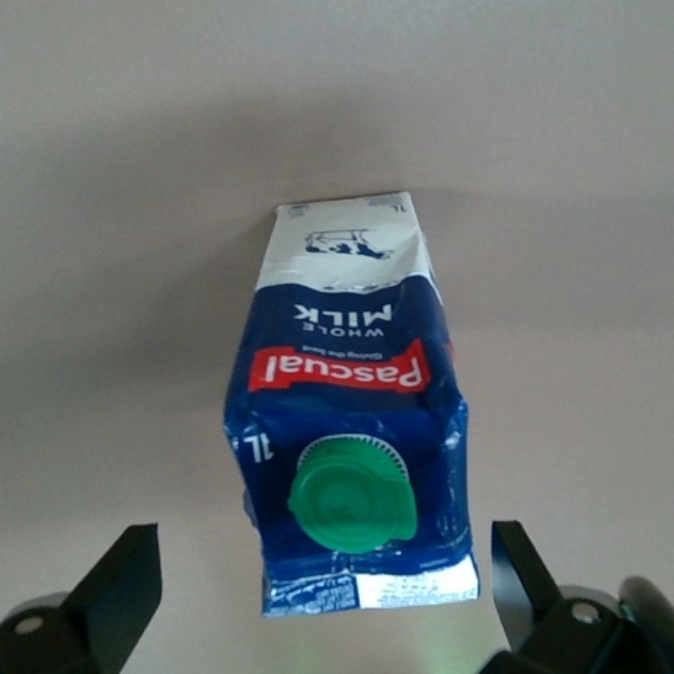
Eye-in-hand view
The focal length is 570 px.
The real-world width of the green cap is close to 0.032 metres.
From the lens, the green cap is about 0.149 metres away.
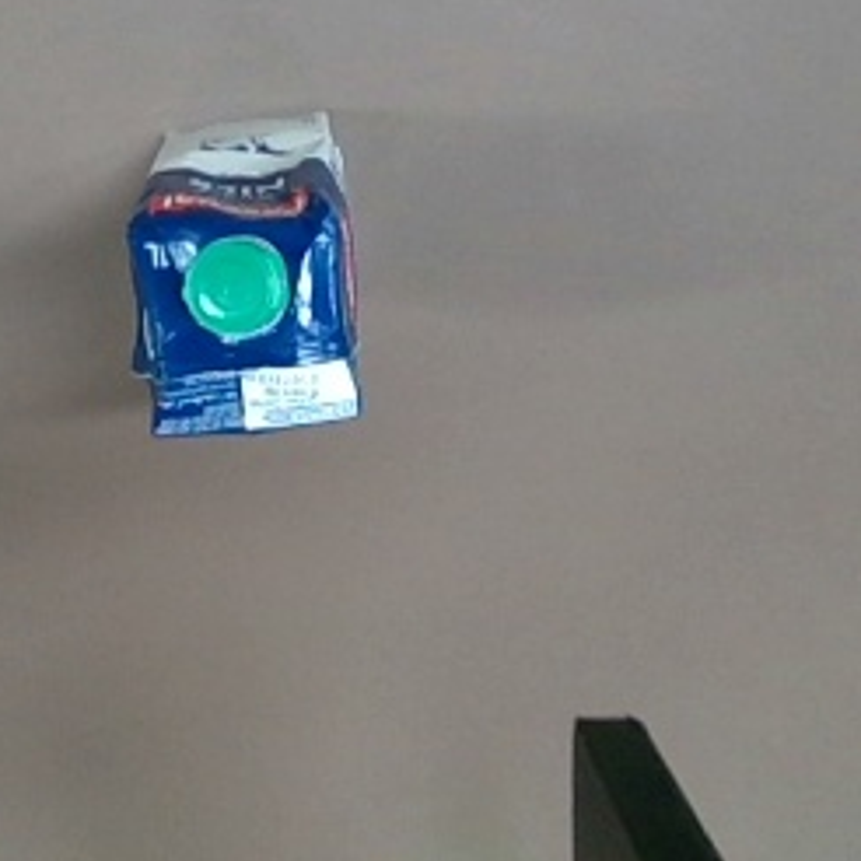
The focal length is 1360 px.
From the lens, the green cap is about 0.430 metres away.
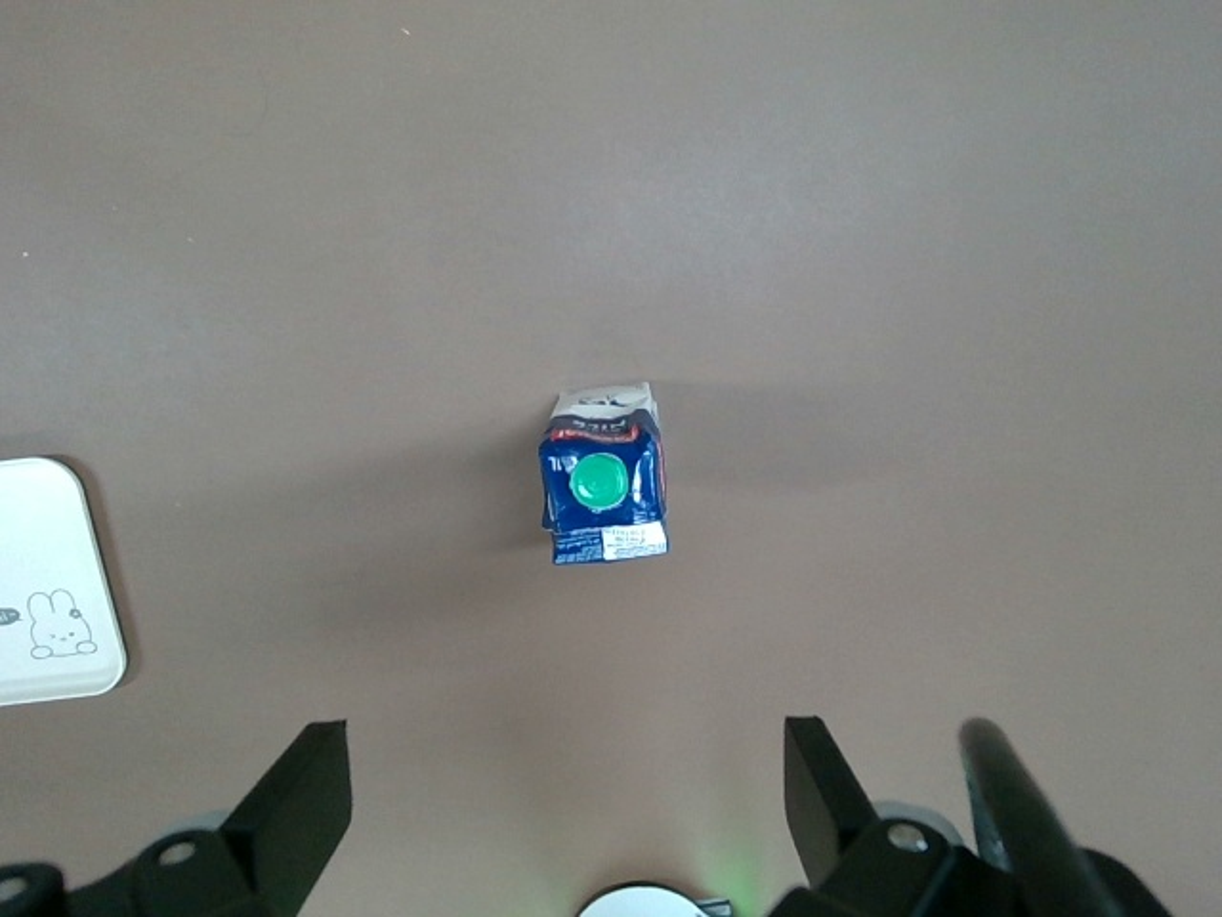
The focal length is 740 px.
From the lens, the green cap is about 0.424 metres away.
